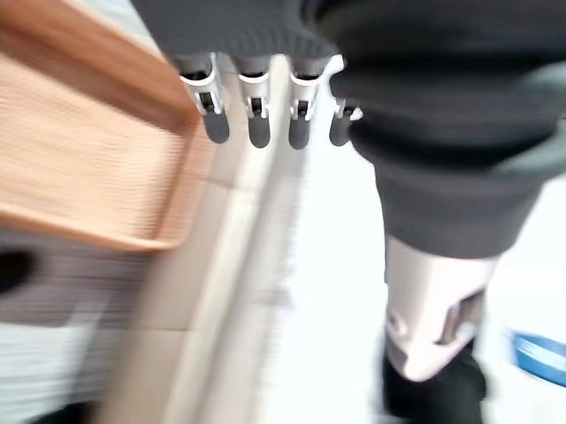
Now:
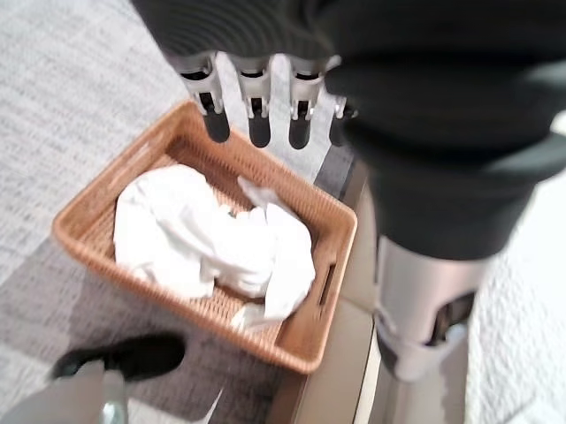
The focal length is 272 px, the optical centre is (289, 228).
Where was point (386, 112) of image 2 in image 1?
on the gripper
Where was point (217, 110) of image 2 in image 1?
on the gripper
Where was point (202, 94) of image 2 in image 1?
on the gripper
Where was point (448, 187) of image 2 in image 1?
on the gripper
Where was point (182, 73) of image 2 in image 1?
on the gripper
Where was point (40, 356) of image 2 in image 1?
out of view
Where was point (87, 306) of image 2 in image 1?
out of view
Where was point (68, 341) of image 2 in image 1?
out of view
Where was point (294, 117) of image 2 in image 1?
on the gripper
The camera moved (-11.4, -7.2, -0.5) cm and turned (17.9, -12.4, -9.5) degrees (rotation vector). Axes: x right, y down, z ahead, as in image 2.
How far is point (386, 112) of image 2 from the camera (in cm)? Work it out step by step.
Match in image 1: it moves with the camera, so can't triangulate
Depth by eye ≈ 5.5 cm
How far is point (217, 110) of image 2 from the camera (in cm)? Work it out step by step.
Match in image 1: it moves with the camera, so can't triangulate
Depth by eye ≈ 15.5 cm
